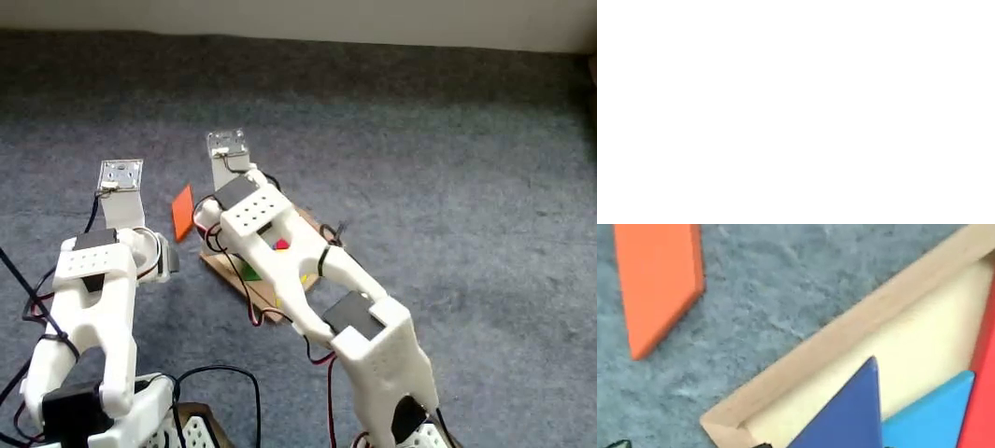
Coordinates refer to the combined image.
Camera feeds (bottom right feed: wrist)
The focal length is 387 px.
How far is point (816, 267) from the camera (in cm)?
12.8
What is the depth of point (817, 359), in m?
0.127
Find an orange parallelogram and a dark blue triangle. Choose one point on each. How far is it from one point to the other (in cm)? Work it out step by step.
Orange parallelogram: at (658, 260), depth ≈ 12.3 cm
Dark blue triangle: at (845, 427), depth ≈ 11.0 cm
Gap in the image plane ≈ 7.7 cm
Depth gap = 12.3 - 11.0 = 1.3 cm
Straight-line distance = √(gap in the image plane² + depth gap²) = √(7.7² + 1.3²) = 7.8 cm
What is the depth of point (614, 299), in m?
0.137
